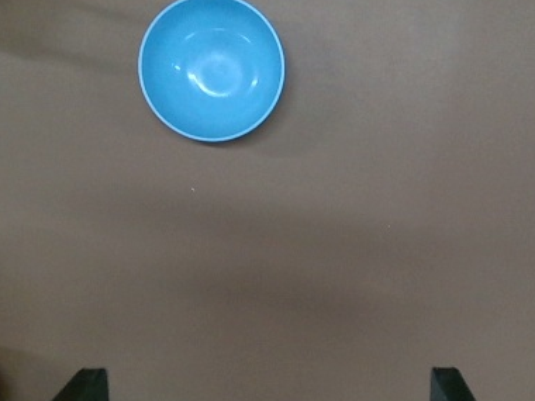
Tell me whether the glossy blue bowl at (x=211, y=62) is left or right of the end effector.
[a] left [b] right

[a]

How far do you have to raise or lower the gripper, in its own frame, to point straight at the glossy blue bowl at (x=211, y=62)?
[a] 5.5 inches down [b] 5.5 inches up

[b]

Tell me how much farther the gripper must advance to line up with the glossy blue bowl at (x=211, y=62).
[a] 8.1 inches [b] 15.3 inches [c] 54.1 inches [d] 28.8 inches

[b]

